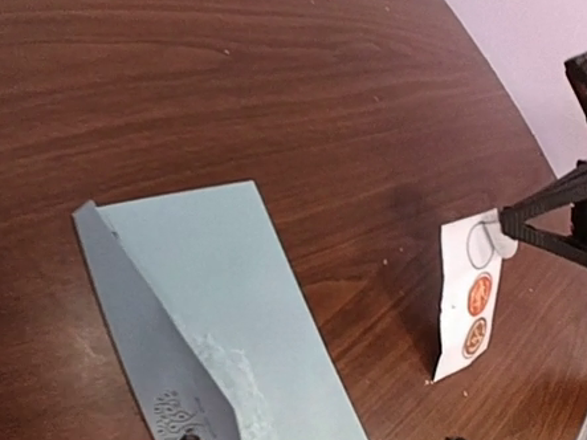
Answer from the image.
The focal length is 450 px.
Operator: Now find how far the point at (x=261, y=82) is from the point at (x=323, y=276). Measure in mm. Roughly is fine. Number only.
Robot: 148
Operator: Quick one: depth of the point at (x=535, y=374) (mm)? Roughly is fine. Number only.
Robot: 362
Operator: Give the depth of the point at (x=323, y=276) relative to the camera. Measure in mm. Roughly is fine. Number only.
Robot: 274
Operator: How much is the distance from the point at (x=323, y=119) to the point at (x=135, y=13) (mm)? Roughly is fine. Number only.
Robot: 162
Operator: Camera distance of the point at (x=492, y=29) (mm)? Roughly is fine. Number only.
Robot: 660
